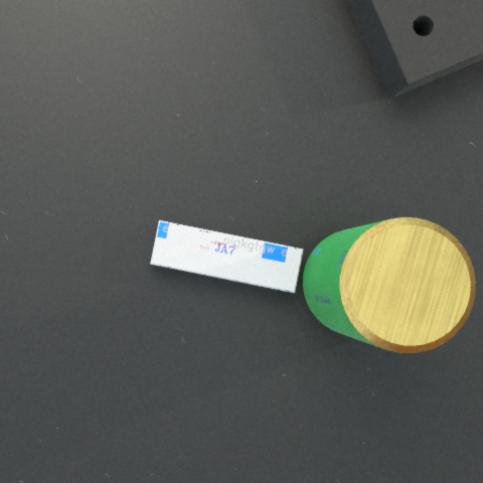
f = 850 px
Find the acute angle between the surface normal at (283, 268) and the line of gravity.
approx. 0 deg
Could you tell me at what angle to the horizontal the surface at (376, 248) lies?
approx. 0 deg
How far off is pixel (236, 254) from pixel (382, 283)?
approx. 12cm
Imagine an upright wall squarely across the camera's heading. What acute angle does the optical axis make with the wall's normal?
approx. 85 deg
